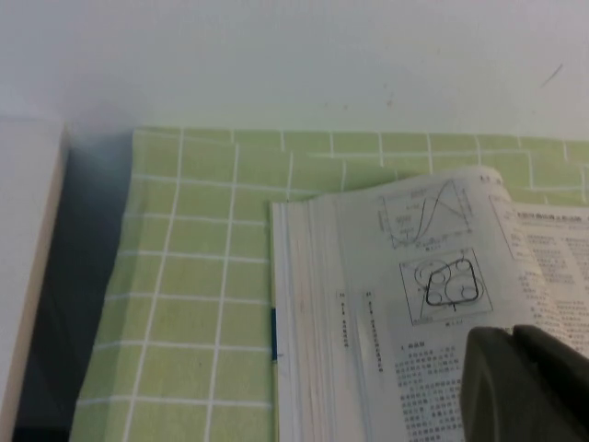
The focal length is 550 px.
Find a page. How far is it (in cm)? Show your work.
Position in the image: (440, 264)
Opposite edges: (355, 319), (548, 292)
Size in the image = sqrt((548 - 355)^2 + (319 - 292)^2) = 195 px
True size: about 14.6 cm
Depth = focal length * true size / size in the image = 550 * 14.6 / 195 = 41.2 cm
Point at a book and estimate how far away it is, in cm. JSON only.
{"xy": [387, 271], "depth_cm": 44.0}
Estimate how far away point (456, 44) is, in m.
0.52
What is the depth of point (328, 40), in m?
0.51
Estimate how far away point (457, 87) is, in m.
0.56
